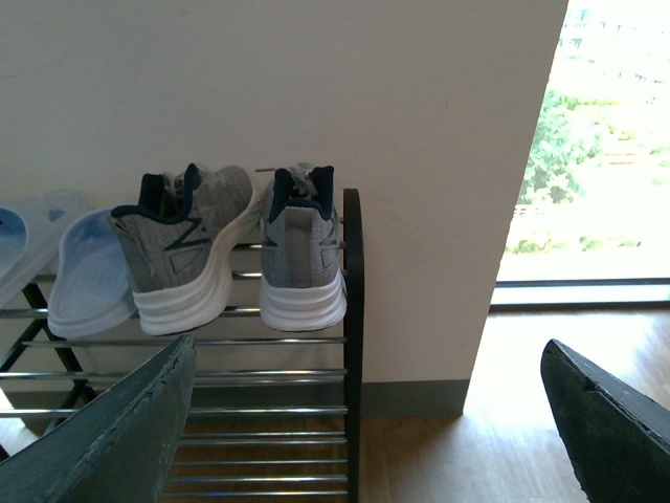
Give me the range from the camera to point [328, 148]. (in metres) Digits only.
0.559
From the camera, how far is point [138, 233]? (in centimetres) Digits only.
34.7
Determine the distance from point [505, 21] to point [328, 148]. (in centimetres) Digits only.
25.5
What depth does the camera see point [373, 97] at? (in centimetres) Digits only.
52.4
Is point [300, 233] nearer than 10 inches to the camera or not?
nope
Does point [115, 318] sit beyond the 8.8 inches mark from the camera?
yep
